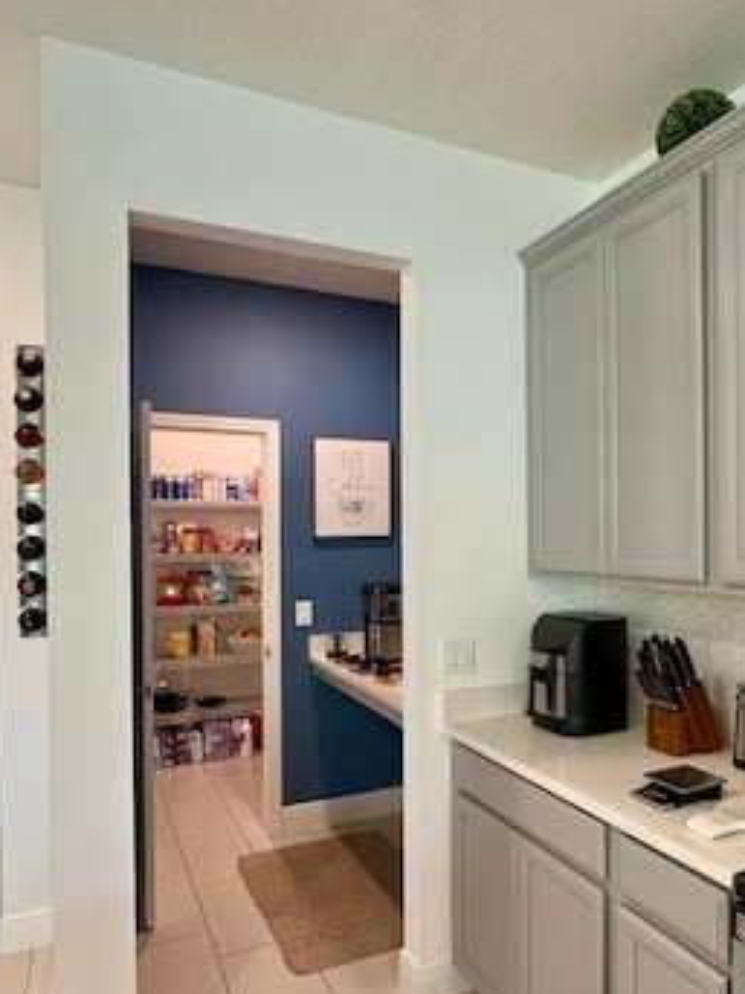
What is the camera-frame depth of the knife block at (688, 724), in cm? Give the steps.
Edge pixels: (645, 719), (718, 719)
Actual span across the view ≈ 20.4 cm
Apparent span = 718 − 645 = 73 px
Focal length ≈ 740 px
Depth = focal length × actual span / apparent span = 740 × 20.4 / 73 = 206.8 cm
